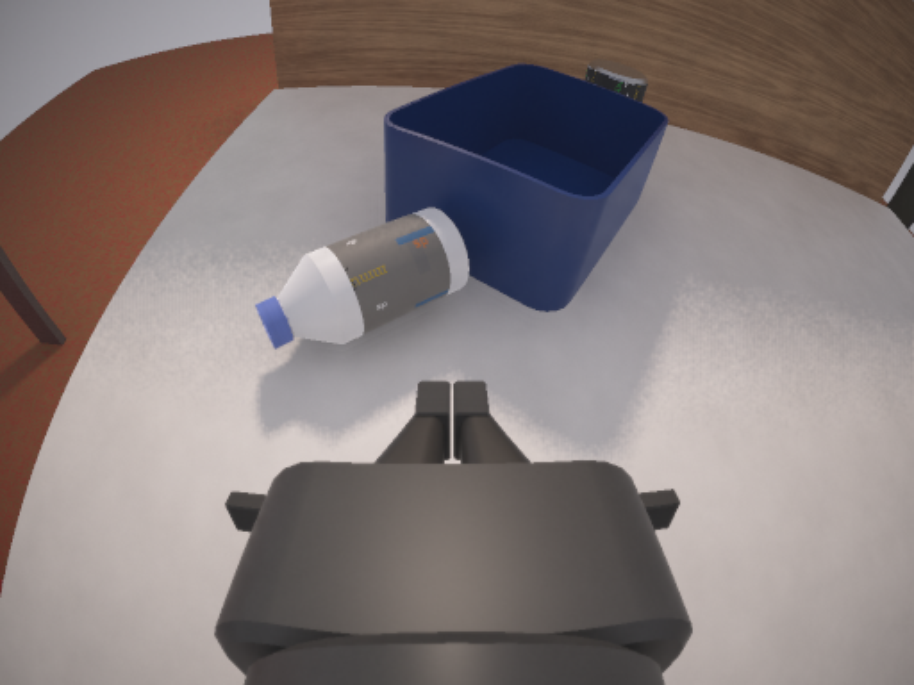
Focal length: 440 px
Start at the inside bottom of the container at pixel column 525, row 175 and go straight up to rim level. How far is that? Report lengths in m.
0.096

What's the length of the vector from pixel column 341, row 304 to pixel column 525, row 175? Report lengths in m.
0.132

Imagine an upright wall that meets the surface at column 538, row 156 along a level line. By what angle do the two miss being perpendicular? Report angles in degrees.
1

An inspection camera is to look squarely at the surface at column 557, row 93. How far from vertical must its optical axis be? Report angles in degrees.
90

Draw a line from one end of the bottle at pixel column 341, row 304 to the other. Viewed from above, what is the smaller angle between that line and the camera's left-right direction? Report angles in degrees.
36

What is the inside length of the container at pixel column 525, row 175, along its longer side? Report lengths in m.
0.237

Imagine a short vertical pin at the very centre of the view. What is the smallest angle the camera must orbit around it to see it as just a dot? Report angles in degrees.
38

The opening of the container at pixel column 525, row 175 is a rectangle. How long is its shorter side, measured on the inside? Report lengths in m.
0.166

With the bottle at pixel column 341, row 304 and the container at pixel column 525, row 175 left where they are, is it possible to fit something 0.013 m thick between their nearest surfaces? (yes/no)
no

